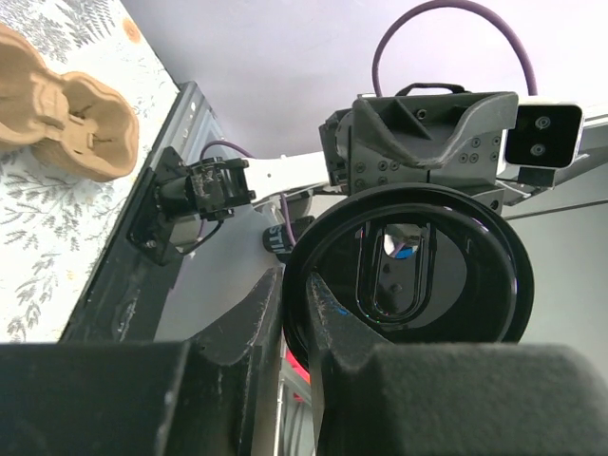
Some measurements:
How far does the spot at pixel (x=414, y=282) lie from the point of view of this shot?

14.9 centimetres

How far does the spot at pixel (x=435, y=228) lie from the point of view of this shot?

14.3 centimetres

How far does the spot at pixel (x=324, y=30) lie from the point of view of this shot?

65.6 centimetres

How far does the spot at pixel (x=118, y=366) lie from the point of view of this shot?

3.2 centimetres

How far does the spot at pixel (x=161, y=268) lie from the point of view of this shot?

56.0 centimetres

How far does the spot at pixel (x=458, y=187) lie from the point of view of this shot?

24.5 centimetres

